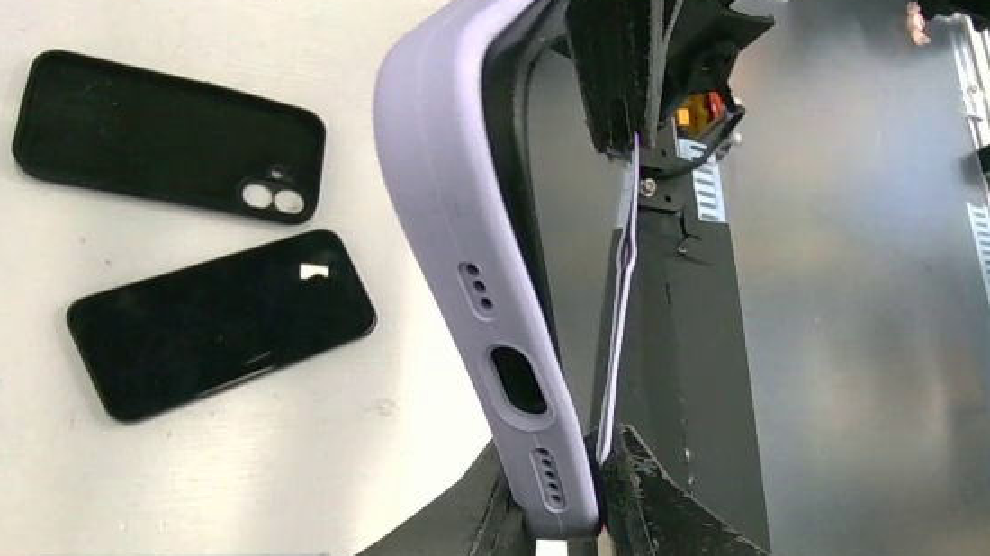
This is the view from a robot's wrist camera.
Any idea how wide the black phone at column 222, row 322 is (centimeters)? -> About 6.9 centimeters across.
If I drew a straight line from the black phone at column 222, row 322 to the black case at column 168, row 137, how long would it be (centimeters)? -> Roughly 11.2 centimeters.
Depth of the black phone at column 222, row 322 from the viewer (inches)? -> I'd say 15.3 inches.
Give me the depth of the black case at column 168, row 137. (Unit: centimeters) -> Its depth is about 39.6 centimeters.
